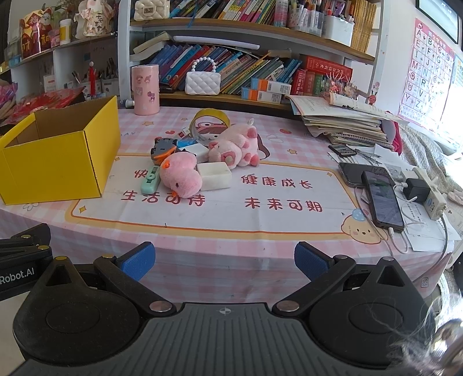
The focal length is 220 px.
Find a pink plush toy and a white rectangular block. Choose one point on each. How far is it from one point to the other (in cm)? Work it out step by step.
Pink plush toy: pixel (179, 175), depth ~ 31.6 cm
White rectangular block: pixel (216, 174), depth ~ 35.1 cm
Offset in the image plane ~ 5.4 cm
Depth offset = 35.1 - 31.6 = 3.5 cm
Total distance = sqrt(offset in the image plane**2 + depth offset**2) = sqrt(5.4**2 + 3.5**2) = 6.4 cm
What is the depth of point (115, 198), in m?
0.321
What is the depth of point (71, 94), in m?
0.654
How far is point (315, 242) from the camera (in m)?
0.288
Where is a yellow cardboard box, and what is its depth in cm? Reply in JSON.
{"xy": [58, 154], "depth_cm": 25.1}
